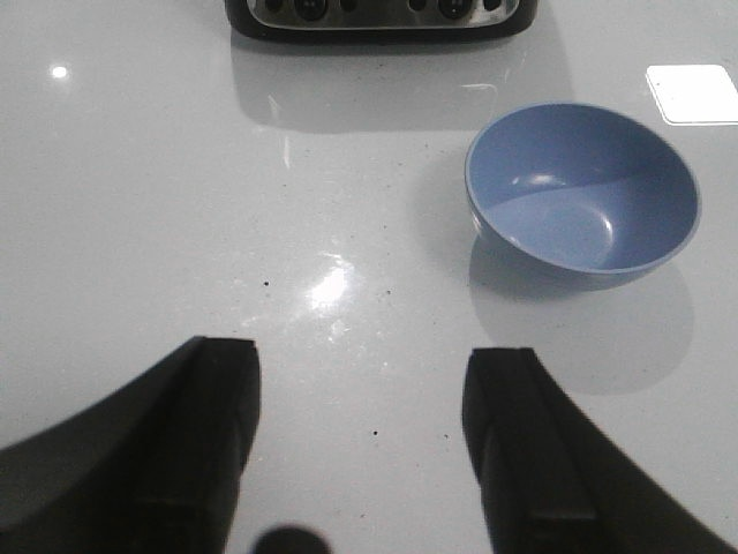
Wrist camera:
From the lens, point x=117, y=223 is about 15.4 inches away.
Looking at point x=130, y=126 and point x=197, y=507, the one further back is point x=130, y=126.
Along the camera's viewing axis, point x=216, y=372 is 4.0 inches out.
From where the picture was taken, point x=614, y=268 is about 14.0 inches away.
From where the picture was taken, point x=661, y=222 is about 13.5 inches away.
